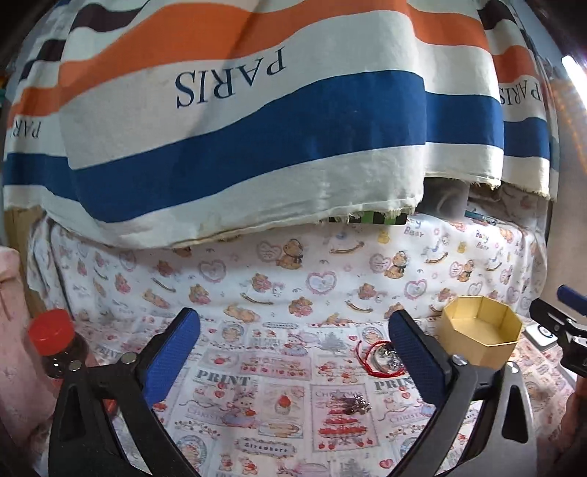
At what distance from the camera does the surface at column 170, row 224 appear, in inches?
Depth: 7.8 inches.
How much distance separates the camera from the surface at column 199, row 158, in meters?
The depth is 0.187 meters.
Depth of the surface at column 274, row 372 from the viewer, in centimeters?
Somewhere near 19.6 centimeters.
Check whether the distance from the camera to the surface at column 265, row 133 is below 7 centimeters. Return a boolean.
False
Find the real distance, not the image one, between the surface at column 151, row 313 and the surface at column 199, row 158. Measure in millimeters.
I'd say 238 millimeters.
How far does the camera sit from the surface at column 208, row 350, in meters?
I'd say 0.220 meters.
